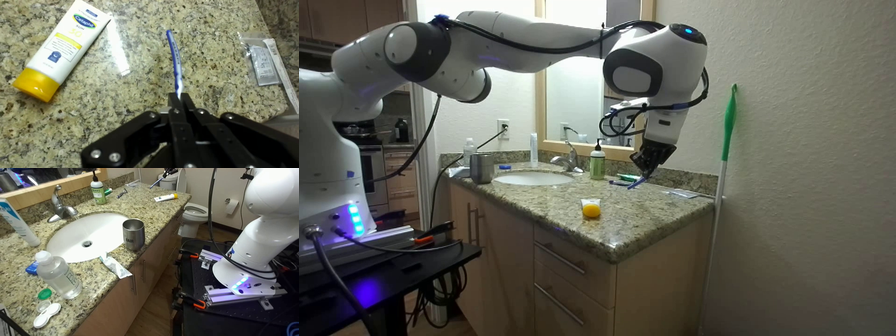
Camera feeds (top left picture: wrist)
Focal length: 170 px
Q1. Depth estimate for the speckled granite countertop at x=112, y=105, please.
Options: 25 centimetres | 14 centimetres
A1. 25 centimetres

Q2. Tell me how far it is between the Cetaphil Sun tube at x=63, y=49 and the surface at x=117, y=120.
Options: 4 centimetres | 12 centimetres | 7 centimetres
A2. 12 centimetres

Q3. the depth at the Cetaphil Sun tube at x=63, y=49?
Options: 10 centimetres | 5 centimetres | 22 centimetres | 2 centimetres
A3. 22 centimetres

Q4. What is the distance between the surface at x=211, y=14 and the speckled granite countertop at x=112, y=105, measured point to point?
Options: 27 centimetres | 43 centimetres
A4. 27 centimetres

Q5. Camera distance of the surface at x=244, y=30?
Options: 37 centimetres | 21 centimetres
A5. 37 centimetres

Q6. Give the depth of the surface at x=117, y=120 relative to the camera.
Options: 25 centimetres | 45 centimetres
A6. 25 centimetres

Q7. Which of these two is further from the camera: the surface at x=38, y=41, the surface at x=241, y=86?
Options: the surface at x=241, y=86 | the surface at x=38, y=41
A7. the surface at x=241, y=86

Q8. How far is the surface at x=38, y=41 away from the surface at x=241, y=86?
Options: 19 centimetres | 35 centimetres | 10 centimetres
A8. 35 centimetres

